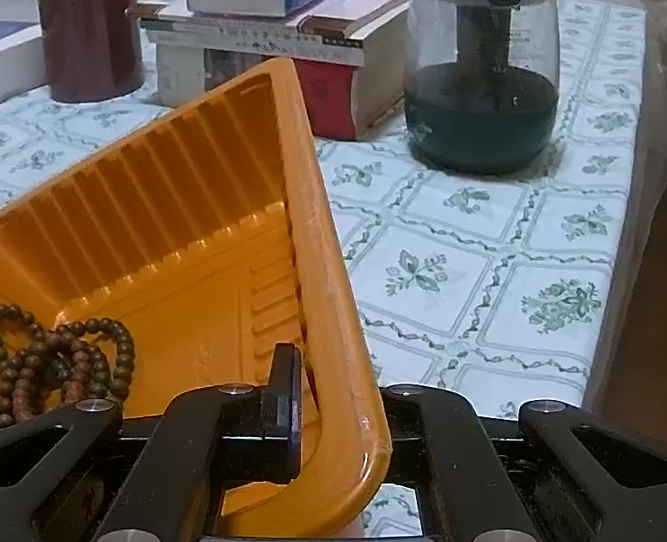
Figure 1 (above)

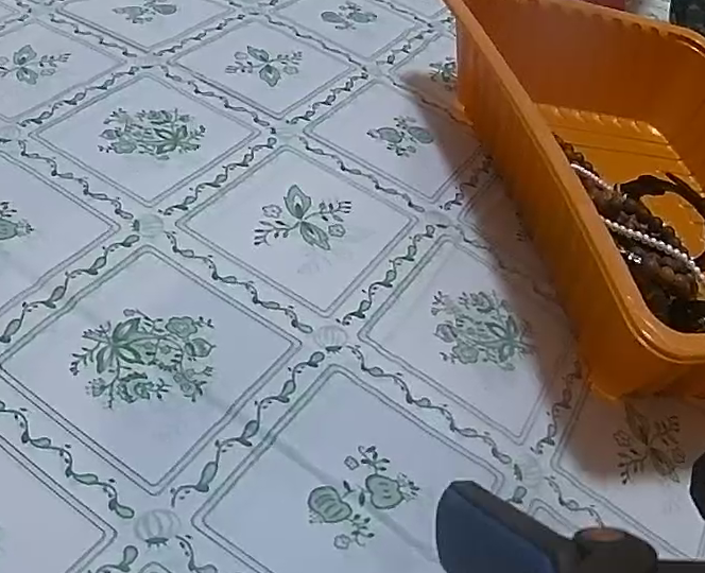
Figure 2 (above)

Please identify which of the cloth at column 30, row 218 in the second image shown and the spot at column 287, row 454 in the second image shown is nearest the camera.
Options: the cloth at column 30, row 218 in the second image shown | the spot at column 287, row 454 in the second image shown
the spot at column 287, row 454 in the second image shown

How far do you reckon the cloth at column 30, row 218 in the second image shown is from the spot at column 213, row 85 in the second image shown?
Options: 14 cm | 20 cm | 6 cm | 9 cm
14 cm

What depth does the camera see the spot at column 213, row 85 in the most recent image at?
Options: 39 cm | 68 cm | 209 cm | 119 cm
39 cm

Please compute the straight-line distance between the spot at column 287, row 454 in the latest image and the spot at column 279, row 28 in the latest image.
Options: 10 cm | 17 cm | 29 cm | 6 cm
29 cm

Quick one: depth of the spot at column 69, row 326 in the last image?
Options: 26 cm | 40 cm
26 cm

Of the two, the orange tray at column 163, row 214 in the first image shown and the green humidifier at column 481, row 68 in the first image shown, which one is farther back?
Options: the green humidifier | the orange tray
the green humidifier

